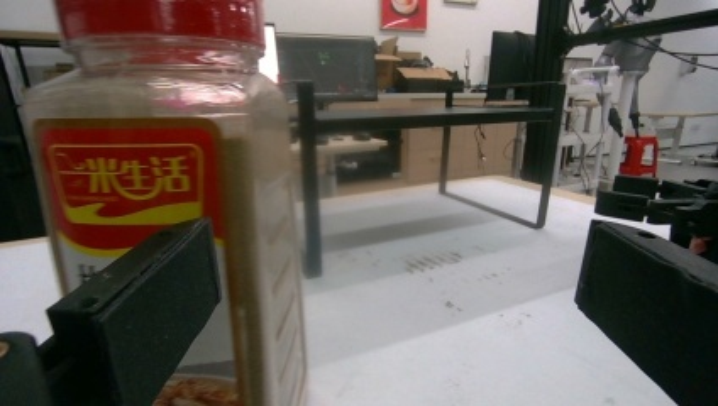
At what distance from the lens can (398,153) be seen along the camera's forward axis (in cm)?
298.5

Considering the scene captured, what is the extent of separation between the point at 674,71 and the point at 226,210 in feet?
19.87

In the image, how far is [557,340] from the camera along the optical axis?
0.845ft

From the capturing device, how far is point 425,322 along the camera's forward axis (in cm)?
28.1

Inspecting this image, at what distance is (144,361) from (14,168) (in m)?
2.57

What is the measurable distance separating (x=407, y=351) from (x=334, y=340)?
5.2 cm

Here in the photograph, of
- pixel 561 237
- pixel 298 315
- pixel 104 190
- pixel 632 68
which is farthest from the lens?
pixel 632 68

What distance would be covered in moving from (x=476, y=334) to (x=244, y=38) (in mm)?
243

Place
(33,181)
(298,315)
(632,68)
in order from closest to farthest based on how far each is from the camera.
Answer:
(298,315) < (33,181) < (632,68)

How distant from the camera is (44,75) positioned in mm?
2547

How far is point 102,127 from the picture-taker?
9.9 centimetres

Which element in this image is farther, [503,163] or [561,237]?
[503,163]

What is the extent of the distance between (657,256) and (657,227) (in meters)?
0.51

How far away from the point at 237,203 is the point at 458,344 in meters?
0.20

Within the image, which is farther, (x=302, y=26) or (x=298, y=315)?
(x=302, y=26)

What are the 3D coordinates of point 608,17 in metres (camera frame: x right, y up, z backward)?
(0.827, 0.617, -1.209)

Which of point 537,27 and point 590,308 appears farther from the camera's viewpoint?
point 537,27

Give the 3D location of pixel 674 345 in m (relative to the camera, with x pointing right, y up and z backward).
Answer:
(0.056, -0.025, -0.065)

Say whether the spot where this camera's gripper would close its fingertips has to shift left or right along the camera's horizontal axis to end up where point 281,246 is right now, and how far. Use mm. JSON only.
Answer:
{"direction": "left", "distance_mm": 40}

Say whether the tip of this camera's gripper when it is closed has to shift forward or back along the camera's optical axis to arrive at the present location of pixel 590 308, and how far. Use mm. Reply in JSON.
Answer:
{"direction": "back", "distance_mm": 27}

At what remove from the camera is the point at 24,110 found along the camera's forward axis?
0.10 metres

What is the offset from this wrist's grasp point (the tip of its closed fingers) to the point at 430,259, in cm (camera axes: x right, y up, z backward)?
(6.6, -5.2, -27.4)

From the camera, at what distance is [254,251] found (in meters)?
0.12

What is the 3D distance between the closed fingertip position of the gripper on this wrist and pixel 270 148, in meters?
0.05

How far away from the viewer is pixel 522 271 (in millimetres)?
357

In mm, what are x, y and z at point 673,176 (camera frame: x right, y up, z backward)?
(2941, 251, -3417)

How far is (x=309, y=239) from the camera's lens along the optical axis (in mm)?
340
